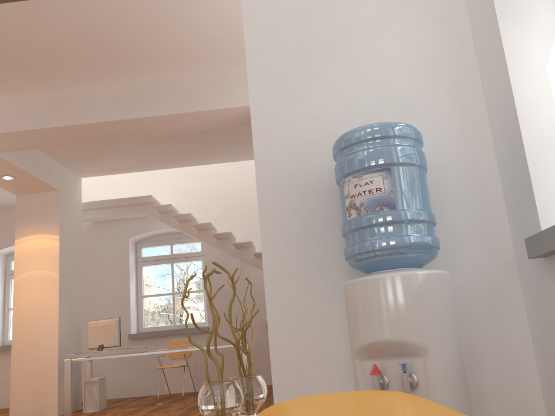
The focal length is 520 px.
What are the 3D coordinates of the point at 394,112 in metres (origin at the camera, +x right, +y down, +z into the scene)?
(0.56, -0.46, 2.50)

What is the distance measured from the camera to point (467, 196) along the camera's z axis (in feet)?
7.80

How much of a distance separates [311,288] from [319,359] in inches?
12.1

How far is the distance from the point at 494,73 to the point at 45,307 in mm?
6450

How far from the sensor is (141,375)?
28.0 ft

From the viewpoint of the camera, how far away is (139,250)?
937 centimetres

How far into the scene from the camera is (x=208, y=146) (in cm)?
730

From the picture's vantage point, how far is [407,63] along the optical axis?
2.56 metres

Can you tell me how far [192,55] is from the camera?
498cm

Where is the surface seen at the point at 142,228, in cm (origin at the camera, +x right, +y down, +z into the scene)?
(-235, 36, 912)

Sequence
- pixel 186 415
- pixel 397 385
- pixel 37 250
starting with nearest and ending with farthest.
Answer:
pixel 397 385
pixel 186 415
pixel 37 250

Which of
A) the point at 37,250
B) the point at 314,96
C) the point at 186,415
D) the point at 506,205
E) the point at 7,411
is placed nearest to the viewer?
the point at 506,205

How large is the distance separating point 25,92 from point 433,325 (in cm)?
502

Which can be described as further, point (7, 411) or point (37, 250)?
point (7, 411)

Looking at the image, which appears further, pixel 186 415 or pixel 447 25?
pixel 186 415

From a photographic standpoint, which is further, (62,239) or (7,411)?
(7,411)

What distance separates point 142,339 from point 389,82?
729 cm

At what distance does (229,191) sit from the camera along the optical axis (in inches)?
361

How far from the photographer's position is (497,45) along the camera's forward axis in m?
2.28

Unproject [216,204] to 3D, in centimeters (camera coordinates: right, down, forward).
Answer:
(-106, -6, 913)

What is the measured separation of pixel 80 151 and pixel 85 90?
1.86 metres

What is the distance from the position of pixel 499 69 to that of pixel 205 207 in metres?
7.23

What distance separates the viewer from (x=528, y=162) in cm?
208
